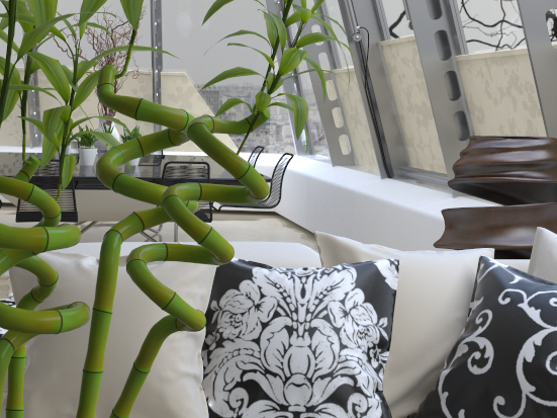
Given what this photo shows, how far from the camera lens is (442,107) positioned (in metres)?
6.35

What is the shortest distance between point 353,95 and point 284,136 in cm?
260

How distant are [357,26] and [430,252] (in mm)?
5065

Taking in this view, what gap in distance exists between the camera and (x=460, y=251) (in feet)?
9.41

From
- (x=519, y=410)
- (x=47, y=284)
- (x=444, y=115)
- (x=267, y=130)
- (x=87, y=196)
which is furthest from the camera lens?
(x=267, y=130)

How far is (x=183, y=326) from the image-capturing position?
2.74 ft

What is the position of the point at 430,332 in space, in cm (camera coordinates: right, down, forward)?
(43, 35, 257)

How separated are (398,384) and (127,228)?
1701 millimetres

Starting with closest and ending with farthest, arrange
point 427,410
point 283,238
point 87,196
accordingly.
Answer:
point 427,410 < point 87,196 < point 283,238

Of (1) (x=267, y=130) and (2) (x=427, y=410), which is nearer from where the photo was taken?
(2) (x=427, y=410)

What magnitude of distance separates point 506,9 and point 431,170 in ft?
6.96

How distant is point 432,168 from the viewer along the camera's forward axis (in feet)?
24.3

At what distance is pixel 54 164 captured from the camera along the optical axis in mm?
7985

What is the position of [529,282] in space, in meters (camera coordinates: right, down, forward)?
(0.69, 0.20, 2.50)

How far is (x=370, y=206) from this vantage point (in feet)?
24.5

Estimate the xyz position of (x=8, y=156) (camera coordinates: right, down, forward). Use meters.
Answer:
(-2.69, -0.52, 8.89)

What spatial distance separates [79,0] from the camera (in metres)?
10.8

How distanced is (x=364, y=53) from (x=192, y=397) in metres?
5.79

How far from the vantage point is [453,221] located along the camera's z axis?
4.12 meters

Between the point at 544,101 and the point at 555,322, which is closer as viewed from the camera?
the point at 555,322

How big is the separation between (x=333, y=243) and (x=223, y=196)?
1898 mm

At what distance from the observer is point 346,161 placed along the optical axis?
946cm

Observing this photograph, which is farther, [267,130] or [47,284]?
[267,130]
